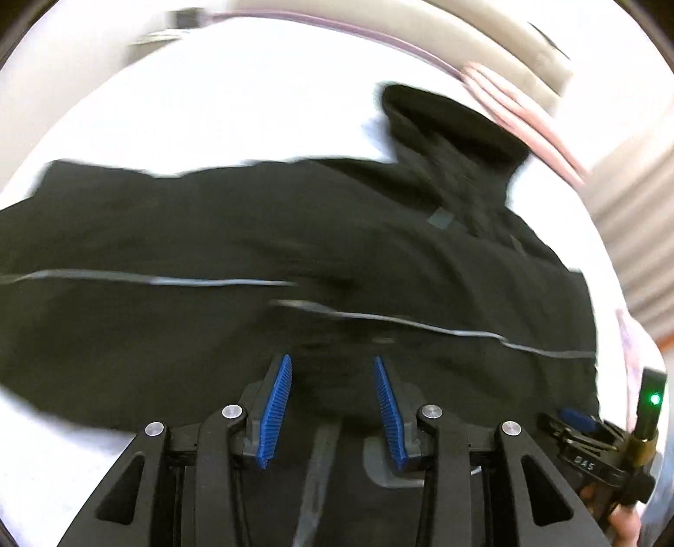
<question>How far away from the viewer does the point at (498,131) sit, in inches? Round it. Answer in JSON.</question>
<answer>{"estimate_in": 13}</answer>
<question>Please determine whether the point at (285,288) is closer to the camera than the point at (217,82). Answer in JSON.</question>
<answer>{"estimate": true}</answer>
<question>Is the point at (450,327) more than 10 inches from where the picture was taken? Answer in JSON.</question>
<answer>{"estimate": false}</answer>
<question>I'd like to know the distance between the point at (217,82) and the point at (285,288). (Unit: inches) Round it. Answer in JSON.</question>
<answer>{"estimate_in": 18}</answer>
